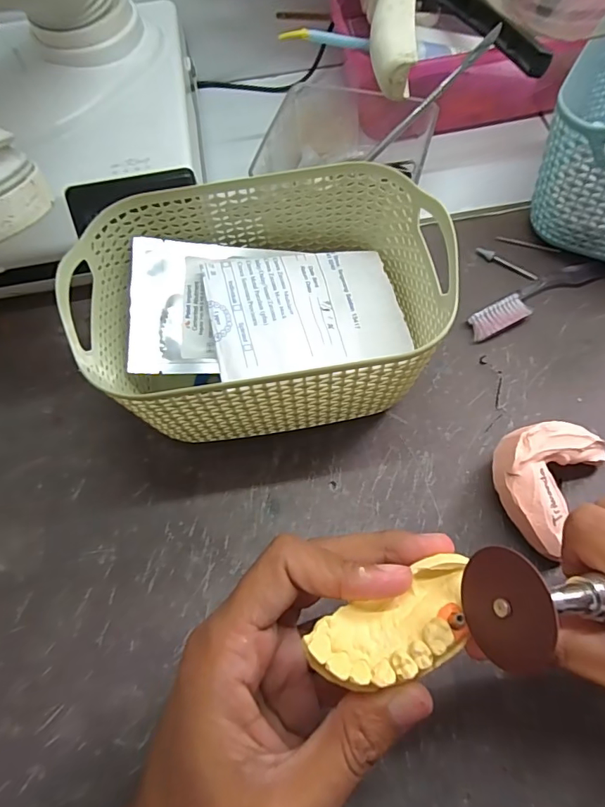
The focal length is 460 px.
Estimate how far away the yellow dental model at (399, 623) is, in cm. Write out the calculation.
Edge pixels: (305, 657), (467, 562)
True size across the view ≈ 6.2 cm
Size in the image = √((467 − 305)² + (657 − 562)²) = 188 px
Depth = focal length × true size / size in the image = 460 × 6.2 / 188 = 15.2 cm
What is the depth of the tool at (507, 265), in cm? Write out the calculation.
Edge pixels: (476, 248), (534, 281)
True size across the view ≈ 4.4 cm
Size in the image = √((534 − 476)² + (281 − 248)²) = 67 px
Depth = focal length × true size / size in the image = 460 × 4.4 / 67 = 30.2 cm
